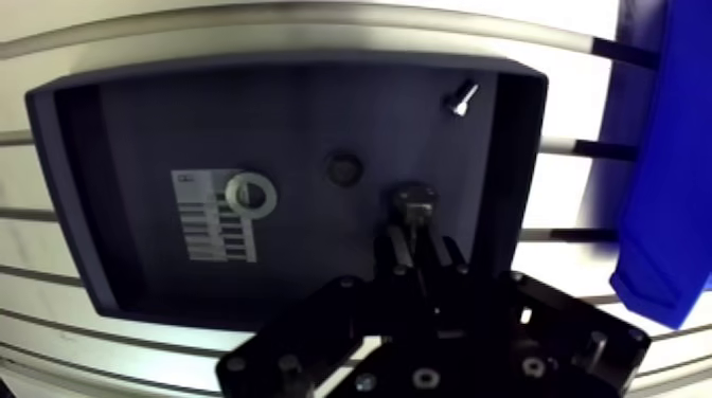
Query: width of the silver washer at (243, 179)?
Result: Around 2.4cm across.
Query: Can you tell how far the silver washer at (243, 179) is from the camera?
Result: Somewhere near 17.3cm.
